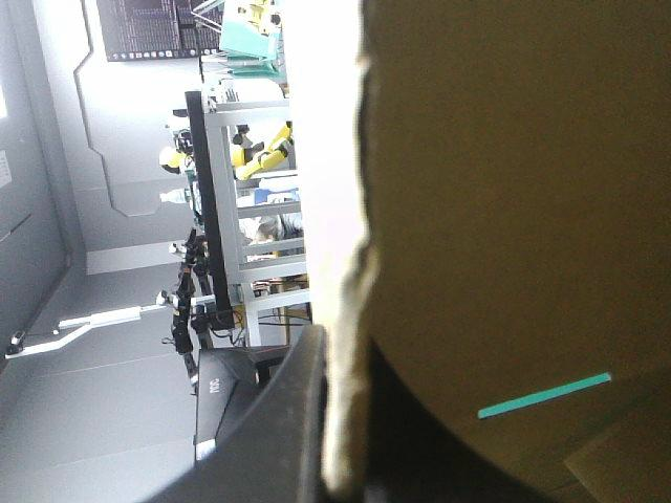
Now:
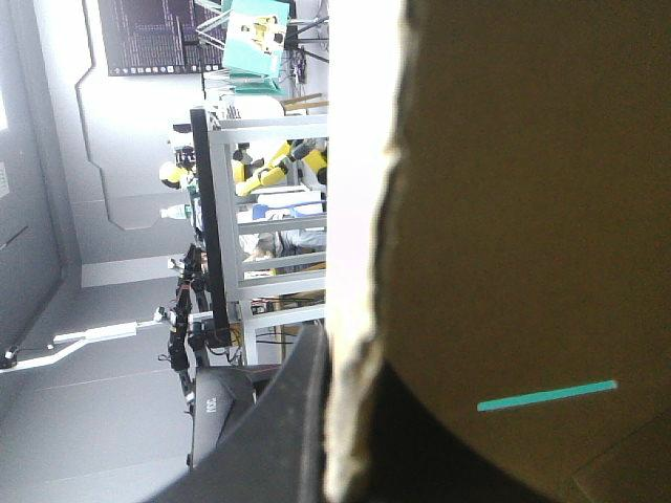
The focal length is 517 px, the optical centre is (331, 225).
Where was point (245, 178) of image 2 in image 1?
[245, 162]
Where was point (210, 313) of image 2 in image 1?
[212, 297]
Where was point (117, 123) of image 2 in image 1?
[117, 109]
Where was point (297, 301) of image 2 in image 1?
[300, 283]
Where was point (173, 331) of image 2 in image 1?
[176, 314]
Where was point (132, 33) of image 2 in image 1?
[129, 17]
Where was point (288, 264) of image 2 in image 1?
[291, 247]
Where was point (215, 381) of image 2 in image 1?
[218, 363]
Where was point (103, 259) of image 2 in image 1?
[107, 246]
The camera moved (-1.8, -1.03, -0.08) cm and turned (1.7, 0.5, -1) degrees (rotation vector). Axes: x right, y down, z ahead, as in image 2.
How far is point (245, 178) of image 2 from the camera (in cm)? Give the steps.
Same point in image 1: (245, 162)
Lens distortion: small
Without the rotation = (245, 162) rotated by (-1.7, -0.5, 1) degrees = (242, 176)
Disparity in x = 242 − 245 = -3 px, too small to triangulate
Depth ≈ 345.2 cm
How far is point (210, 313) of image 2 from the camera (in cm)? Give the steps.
Same point in image 1: (212, 297)
Lens distortion: small
Without the rotation = (212, 297) rotated by (-1.7, -0.5, 1) degrees = (205, 311)
Disparity in x = 205 − 210 = -5 px, too small to triangulate
Depth ≈ 201.9 cm
